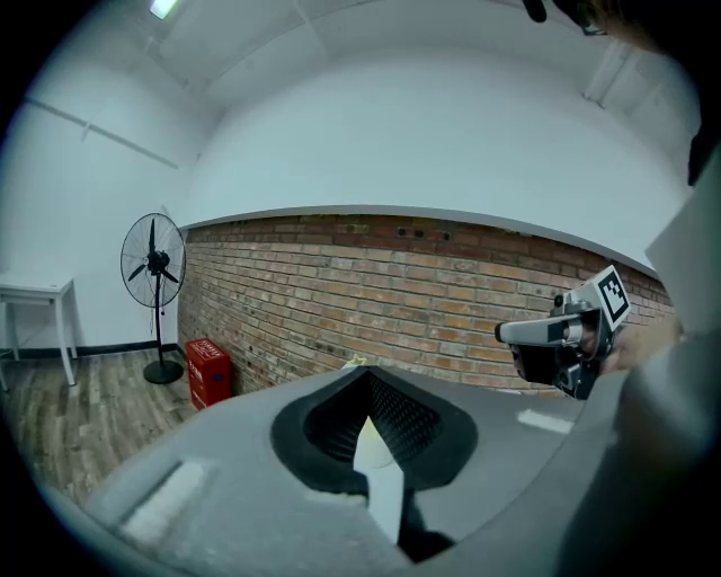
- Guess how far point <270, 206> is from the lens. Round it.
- Depth: 30 in.
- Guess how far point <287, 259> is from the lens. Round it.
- Depth: 35 in.
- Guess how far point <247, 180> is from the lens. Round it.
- Depth: 34 in.
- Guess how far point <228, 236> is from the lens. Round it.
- Depth: 43 in.
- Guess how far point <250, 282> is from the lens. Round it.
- Depth: 38 in.
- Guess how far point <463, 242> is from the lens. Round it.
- Depth: 25 in.
